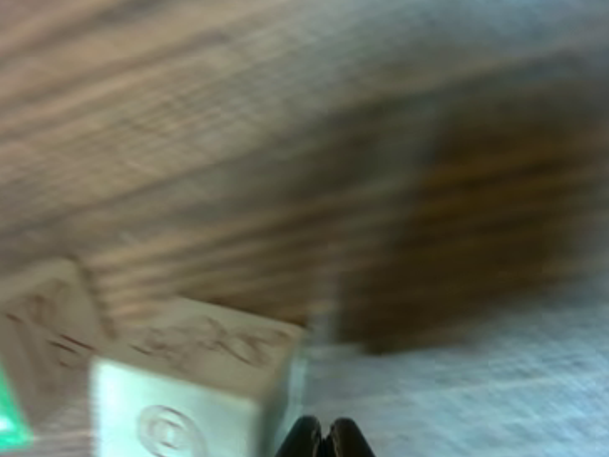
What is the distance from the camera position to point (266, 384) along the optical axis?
91mm

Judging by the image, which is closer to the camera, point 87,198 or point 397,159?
point 397,159

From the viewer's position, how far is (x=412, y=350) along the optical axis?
0.355 ft

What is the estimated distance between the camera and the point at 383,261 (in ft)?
0.34

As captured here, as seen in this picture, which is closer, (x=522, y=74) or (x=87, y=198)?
(x=522, y=74)

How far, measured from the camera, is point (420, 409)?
11.1 centimetres

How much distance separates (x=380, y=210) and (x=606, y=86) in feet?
0.14

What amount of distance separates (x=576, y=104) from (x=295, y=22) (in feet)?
0.17

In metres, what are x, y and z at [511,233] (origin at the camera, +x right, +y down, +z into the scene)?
(0.037, 0.001, 0.097)

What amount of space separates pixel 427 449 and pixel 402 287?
3.7 cm

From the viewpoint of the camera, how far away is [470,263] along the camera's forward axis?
0.329 feet

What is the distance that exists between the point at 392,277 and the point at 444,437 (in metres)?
0.04

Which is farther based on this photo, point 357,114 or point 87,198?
point 87,198

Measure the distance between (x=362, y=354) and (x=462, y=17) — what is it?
0.07 meters

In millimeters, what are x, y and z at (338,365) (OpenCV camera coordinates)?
(7, 29, 114)

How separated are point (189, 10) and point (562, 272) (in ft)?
0.28

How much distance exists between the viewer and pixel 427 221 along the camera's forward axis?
0.10m

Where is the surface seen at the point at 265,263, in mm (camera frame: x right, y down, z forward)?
(-8, 7, 113)

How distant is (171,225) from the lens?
0.383ft

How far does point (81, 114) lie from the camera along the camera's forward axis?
4.58 inches

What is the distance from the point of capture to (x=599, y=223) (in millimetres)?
92
